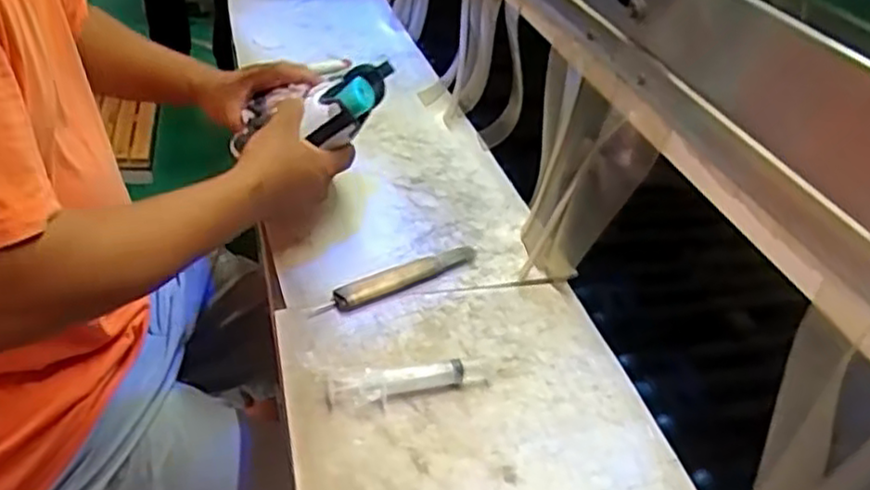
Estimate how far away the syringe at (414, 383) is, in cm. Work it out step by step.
Opposite edges: (326, 395), (485, 365)
Physical size ≈ 13.4 cm
Apparent size = √((485 - 326)² + (395 - 365)²) = 162 px
Focal length ≈ 720 px
Distance from the camera = focal length · physical size / apparent size = 720 · 13.4 / 162 = 59.6 cm
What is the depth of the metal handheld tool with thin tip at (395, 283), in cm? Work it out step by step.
Opposite edges: (331, 304), (475, 250)
Physical size ≈ 15.1 cm
Apparent size = √((475 - 331)² + (304 - 250)²) = 154 px
Distance from the camera = focal length · physical size / apparent size = 720 · 15.1 / 154 = 70.6 cm
